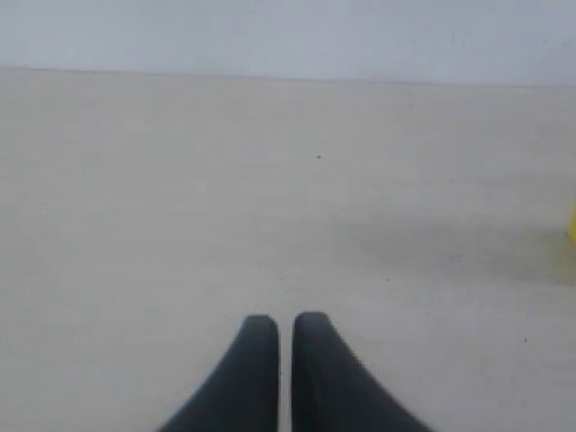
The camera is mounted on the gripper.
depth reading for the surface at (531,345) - 35.8 centimeters
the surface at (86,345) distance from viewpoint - 34.4 centimeters
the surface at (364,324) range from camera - 36.7 centimeters
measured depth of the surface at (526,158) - 54.4 centimeters
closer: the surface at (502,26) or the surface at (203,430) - the surface at (203,430)
